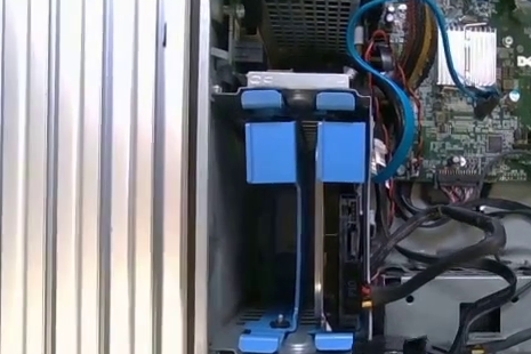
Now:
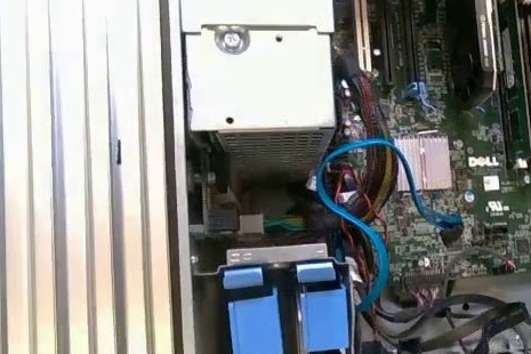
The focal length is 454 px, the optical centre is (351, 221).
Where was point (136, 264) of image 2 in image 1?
[174, 141]
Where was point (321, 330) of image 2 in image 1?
[337, 161]
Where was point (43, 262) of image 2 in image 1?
[90, 131]
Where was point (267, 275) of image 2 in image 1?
[287, 105]
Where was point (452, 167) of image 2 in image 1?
[499, 65]
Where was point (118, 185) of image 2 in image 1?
[161, 64]
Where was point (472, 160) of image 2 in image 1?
[521, 59]
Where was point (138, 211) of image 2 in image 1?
[179, 91]
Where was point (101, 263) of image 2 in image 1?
[141, 137]
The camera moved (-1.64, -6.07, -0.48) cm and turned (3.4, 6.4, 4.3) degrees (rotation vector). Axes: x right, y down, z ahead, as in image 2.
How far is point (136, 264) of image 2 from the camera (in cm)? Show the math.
Match in image 1: (174, 141)
Lens distortion: small
Without the rotation = (174, 141) rotated by (-3.4, -6.4, -4.3) degrees = (110, 181)
Shift in y = 181 - 264 = -83 px
Pixels from centre = 181 - 221 = -40 px
Depth = (focal length * move down - pixels from centre * move ahead) / shift = (454 * (-6.07) - (-40) * (-0.48)) / (-83) = (-2755.78 - 19.2) / (-83) = -2774.98 / (-83) = 33.4 cm
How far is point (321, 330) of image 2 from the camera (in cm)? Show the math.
Match in image 1: (337, 161)
Lens distortion: small
Without the rotation = (337, 161) rotated by (-3.4, -6.4, -4.3) degrees = (283, 191)
Shift in y = 191 - 330 = -139 px
Pixels from centre = 191 - 221 = -30 px
Depth = (focal length * move down - pixels from centre * move ahead) / shift = (454 * (-6.07) - (-30) * (-0.48)) / (-139) = (-2755.78 - 14.4) / (-139) = -2770.18 / (-139) = 19.9 cm
